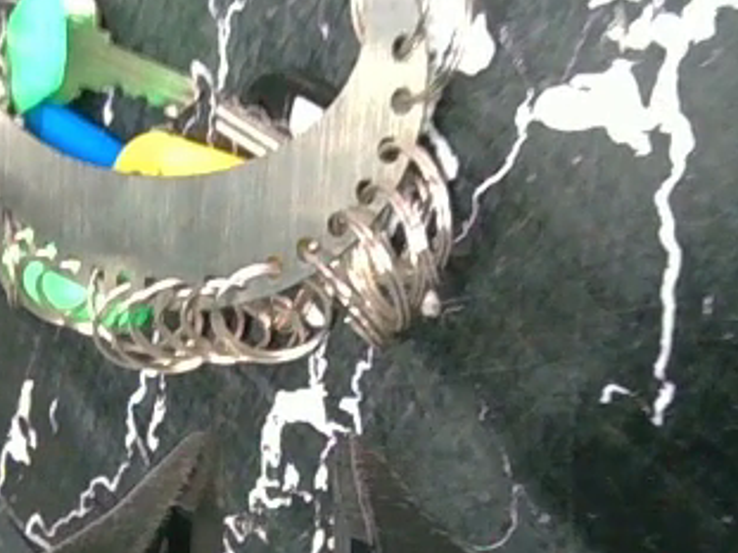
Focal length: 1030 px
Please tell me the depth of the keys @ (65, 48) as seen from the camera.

21.2 centimeters

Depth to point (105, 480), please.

25.1 centimeters

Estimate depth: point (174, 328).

20.6 centimeters

